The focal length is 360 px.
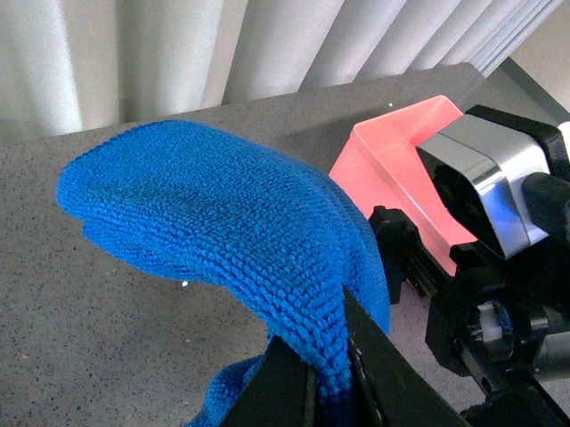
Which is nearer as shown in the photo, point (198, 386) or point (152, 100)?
point (198, 386)

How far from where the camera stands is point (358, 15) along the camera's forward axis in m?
0.55

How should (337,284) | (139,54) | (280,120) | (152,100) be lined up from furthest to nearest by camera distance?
(280,120)
(152,100)
(139,54)
(337,284)

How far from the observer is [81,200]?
0.367 feet

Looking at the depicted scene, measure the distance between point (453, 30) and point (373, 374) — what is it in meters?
0.86

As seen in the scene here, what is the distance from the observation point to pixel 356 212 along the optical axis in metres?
0.13

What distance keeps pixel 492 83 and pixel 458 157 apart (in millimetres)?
1009

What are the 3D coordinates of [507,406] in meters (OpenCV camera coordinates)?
(0.095, 0.080, 0.150)

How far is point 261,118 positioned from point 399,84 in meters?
0.38

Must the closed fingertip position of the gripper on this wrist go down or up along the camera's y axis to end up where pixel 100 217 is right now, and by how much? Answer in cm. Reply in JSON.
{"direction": "up", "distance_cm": 2.2}

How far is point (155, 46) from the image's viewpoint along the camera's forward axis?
1.398 feet

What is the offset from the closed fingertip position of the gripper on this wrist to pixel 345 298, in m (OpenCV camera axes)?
(0.005, -0.003, -0.019)

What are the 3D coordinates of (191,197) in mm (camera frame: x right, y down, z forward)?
(-27, -6, 103)

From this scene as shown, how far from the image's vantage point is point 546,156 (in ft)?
0.42

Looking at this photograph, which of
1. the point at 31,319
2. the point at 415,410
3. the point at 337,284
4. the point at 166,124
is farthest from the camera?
the point at 31,319

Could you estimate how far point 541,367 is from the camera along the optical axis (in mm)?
170

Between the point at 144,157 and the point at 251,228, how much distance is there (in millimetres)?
63

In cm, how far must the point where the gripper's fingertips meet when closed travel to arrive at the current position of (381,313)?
3.7

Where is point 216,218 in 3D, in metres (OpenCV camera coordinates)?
(-0.017, 0.000, 0.091)

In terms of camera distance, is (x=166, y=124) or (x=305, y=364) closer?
(x=305, y=364)

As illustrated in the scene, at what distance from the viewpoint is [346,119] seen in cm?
63.3

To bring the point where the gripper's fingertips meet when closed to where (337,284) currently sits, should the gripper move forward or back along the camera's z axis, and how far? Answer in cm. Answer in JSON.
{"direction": "back", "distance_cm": 2.2}

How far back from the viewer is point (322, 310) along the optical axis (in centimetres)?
7.2

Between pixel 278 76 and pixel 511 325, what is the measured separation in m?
0.50

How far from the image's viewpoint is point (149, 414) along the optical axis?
1.008ft

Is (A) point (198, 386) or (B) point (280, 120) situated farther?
(B) point (280, 120)

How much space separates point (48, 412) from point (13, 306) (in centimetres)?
9.9
